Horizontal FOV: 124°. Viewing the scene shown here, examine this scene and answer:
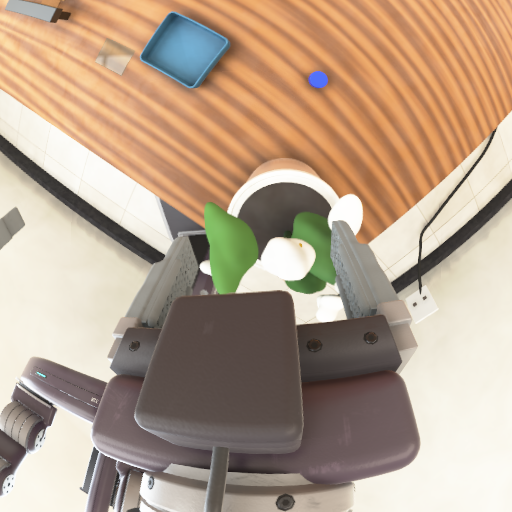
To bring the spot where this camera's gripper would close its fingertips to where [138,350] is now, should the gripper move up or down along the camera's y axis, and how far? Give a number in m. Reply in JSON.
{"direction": "down", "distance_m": 0.040}

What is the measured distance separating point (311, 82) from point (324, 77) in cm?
2.2

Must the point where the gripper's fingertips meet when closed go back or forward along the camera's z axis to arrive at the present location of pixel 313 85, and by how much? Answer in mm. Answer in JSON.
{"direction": "forward", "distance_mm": 129}

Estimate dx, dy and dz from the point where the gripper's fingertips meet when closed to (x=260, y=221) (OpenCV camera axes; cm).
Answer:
(0.3, -4.2, 17.5)

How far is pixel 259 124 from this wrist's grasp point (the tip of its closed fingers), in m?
0.286

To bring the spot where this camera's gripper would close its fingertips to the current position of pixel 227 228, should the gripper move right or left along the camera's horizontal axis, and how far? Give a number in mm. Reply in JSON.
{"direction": "left", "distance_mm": 33}

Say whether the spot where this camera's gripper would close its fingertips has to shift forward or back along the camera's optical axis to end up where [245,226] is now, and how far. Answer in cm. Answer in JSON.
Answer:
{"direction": "forward", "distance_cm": 10.0}

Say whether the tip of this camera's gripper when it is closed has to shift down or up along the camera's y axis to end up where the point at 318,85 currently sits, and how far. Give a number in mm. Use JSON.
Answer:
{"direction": "up", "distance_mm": 252}

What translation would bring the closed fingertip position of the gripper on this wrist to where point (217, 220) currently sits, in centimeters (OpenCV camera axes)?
(-4.3, -3.0, 8.4)

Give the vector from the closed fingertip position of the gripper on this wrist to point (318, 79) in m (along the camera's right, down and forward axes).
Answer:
(0.092, -0.260, 0.122)

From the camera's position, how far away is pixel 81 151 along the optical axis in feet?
3.531

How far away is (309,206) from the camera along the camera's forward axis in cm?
31.1

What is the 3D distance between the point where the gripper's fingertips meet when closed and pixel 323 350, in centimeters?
10.2

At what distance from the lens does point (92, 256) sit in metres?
1.245

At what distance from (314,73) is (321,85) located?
22mm

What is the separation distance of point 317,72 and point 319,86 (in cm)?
2.3

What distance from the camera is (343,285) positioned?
0.412 feet

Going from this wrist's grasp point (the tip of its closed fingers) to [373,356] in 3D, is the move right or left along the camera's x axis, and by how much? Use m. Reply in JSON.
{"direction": "right", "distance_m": 0.031}

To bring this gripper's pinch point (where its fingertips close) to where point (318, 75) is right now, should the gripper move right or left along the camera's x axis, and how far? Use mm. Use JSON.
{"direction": "right", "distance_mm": 91}

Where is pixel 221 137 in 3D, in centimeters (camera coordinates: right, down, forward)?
(-5.9, -20.4, 37.0)
